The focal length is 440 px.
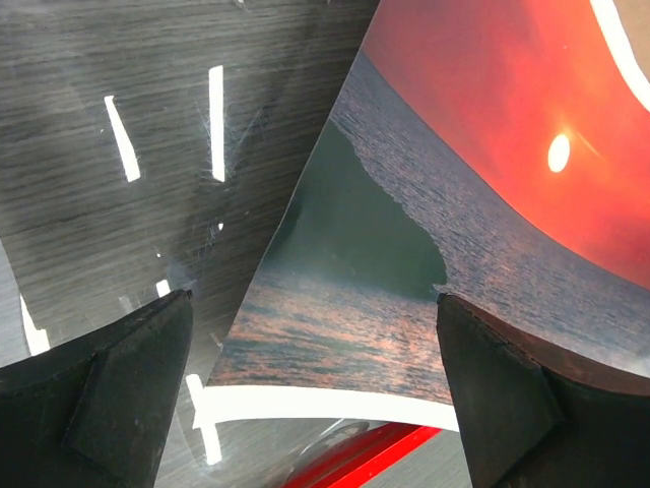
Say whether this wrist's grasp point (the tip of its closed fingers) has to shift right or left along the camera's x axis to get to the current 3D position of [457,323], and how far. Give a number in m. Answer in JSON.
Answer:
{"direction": "right", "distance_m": 0.042}

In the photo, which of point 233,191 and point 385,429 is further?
point 385,429

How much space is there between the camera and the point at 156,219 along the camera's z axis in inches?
6.79

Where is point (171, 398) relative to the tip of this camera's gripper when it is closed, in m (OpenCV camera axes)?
(-0.041, 0.026, -0.022)

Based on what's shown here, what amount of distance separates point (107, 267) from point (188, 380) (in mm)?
70

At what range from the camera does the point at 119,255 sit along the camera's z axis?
16.9 cm

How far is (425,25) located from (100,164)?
0.15m

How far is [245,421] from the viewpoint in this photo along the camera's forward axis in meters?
0.24

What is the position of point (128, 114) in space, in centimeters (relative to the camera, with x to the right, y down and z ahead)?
(-7.0, -4.6, 15.4)

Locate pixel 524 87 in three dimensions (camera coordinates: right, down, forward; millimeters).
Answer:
(115, -90, 253)

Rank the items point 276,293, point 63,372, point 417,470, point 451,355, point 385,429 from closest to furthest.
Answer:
point 63,372 → point 451,355 → point 276,293 → point 385,429 → point 417,470

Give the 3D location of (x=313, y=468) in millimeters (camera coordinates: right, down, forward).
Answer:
(-8, 145, 281)

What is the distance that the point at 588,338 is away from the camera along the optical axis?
340 mm

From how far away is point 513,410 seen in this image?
91mm

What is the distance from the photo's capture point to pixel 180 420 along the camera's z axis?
0.695ft

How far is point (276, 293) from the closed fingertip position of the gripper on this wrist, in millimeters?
45

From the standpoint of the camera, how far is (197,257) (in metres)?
0.19

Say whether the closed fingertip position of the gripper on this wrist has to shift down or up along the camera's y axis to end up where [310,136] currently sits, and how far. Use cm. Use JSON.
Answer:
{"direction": "up", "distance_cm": 6.8}

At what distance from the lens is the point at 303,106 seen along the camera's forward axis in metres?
0.19

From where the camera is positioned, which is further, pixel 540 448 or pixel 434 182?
pixel 434 182

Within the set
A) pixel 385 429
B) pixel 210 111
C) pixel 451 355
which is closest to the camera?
pixel 451 355

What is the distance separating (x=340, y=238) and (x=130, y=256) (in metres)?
0.09

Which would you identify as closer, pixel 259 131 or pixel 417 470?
pixel 259 131

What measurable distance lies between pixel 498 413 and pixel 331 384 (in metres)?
0.13

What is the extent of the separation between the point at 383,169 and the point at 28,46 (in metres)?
0.14

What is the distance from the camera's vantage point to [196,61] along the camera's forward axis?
0.16m

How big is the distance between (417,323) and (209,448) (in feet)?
0.43
